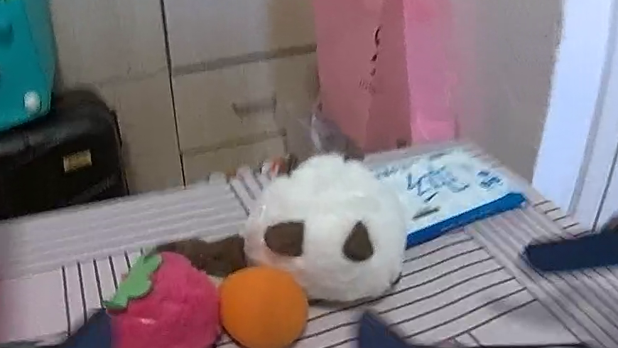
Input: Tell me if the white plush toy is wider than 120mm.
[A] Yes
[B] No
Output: B
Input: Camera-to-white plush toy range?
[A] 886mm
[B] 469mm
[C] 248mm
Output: C
